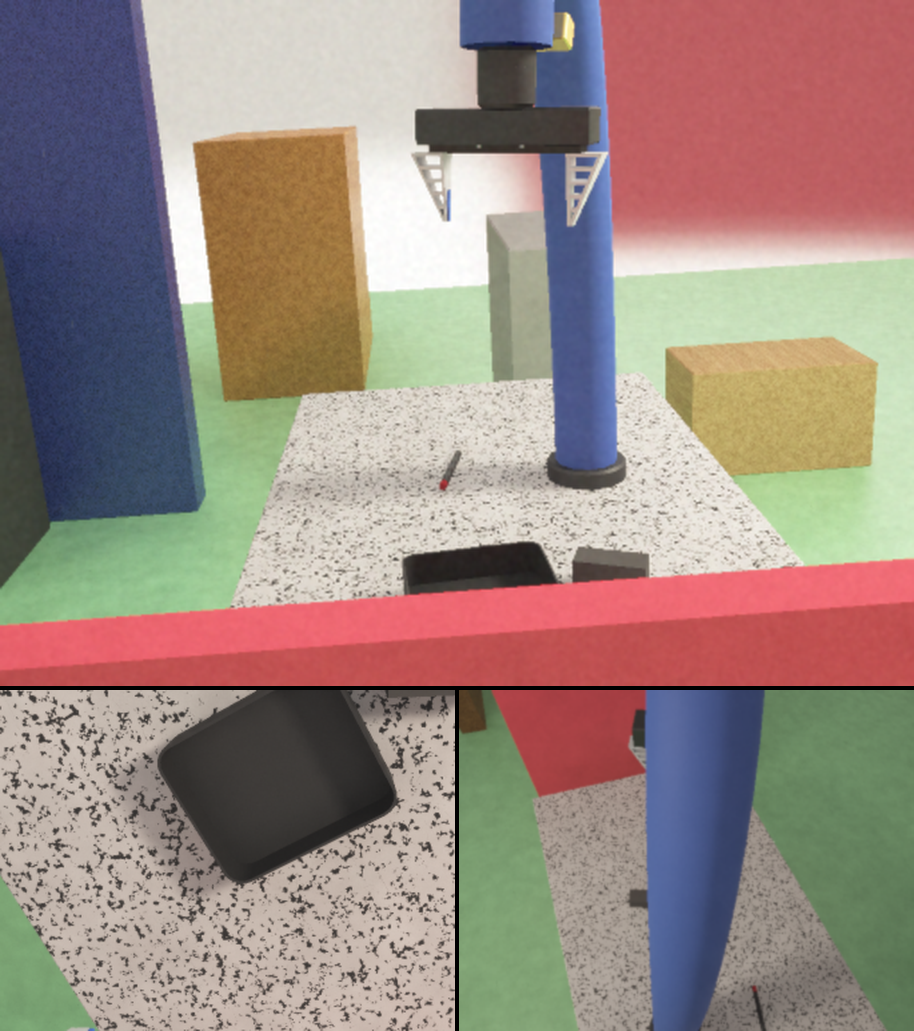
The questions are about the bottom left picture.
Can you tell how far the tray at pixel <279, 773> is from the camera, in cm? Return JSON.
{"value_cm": 47.0}

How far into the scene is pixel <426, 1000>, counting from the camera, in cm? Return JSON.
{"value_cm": 52.4}

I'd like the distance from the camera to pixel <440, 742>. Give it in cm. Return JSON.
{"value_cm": 45.0}

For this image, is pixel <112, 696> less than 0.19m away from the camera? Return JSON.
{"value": false}

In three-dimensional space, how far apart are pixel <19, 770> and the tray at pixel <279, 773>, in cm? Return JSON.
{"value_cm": 17.8}

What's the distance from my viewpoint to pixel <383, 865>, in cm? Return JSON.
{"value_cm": 48.8}

